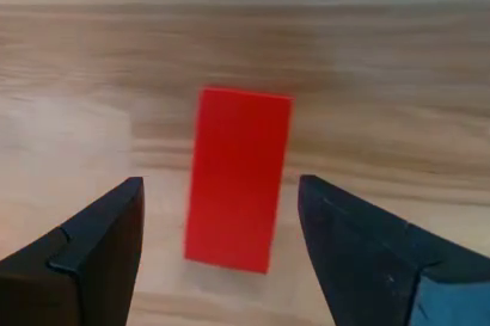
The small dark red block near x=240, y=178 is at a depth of 12.5 cm.
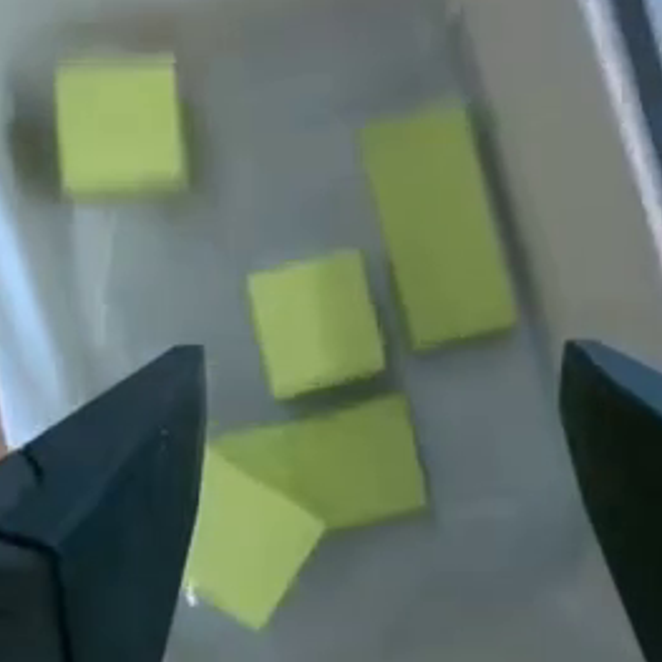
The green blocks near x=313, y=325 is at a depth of 20.6 cm.
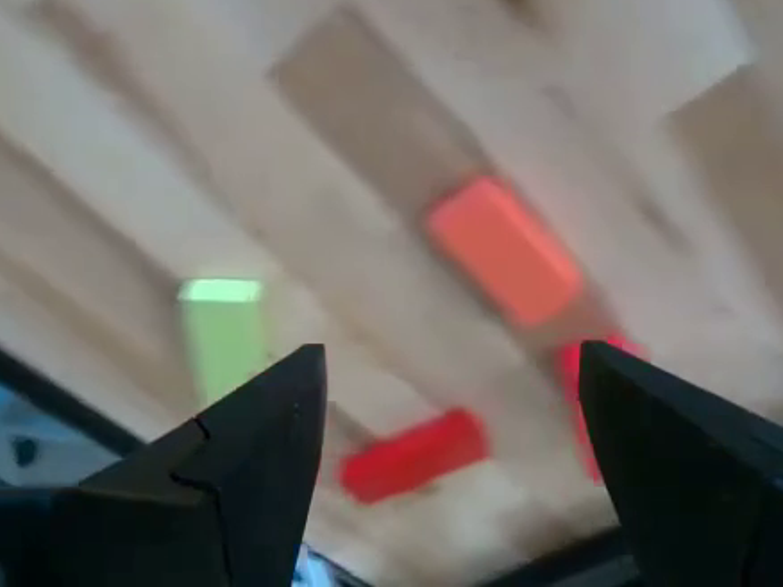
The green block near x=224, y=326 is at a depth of 24.3 cm.
